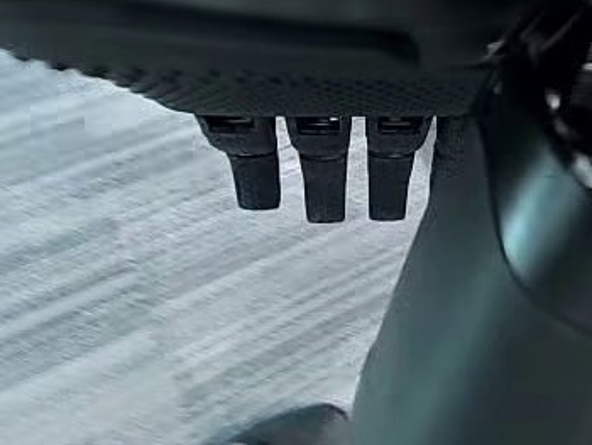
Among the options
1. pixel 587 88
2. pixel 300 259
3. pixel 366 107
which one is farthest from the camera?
pixel 300 259

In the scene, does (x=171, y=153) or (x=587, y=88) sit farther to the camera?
(x=171, y=153)

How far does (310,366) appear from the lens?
58.3 centimetres

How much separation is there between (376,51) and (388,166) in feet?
0.271

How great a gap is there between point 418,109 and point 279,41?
0.103ft

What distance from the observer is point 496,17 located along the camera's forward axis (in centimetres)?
5.5

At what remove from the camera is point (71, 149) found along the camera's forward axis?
624 mm

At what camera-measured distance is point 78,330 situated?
0.604 meters

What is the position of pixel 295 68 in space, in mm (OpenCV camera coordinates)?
(0, -22, 72)

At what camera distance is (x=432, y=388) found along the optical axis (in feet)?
0.267

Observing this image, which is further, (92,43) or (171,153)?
(171,153)

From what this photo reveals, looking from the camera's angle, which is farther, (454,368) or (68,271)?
(68,271)

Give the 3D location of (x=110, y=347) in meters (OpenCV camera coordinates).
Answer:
(-0.191, 0.129, 0.599)

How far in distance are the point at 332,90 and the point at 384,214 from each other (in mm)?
97

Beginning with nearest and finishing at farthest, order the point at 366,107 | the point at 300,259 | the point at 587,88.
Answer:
the point at 587,88 < the point at 366,107 < the point at 300,259

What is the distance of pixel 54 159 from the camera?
624 mm

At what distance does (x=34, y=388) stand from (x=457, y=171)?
623mm

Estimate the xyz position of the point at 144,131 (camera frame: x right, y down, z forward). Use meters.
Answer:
(-0.171, -0.107, 0.620)

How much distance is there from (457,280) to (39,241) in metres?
0.619

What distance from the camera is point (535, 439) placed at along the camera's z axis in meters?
0.069

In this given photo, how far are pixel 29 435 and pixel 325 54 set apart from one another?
0.638 meters

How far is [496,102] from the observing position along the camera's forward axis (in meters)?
0.066

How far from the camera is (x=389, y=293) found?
0.584 meters
